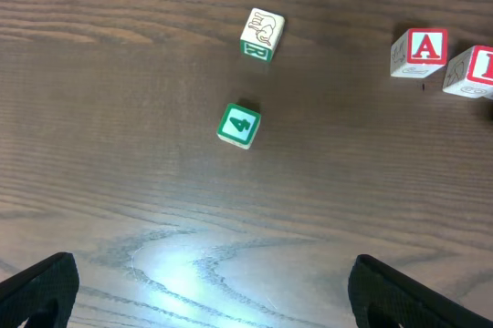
(1) For a straight-on approach to the red-marked cube at x=420, y=48, what lateral and vertical repositioning does the gripper need first, in centimetres? Use signs: + is right and up.
Solution: (16.9, 5.2)
(2) Sideways, where's the green-marked cube at x=241, y=119 compared to the fingertips, in centimetres? Count right as positive.
Solution: 2.7
(3) How far forward along the gripper's axis does the red-marked cube at x=420, y=48 sit relative to the gripper's fingertips, in centimetres?
Solution: 18.3
(4) How far forward must the end effector still travel before its fingertips draw even with the green-marked cube at x=241, y=119, in centimetres?
Solution: 17.2
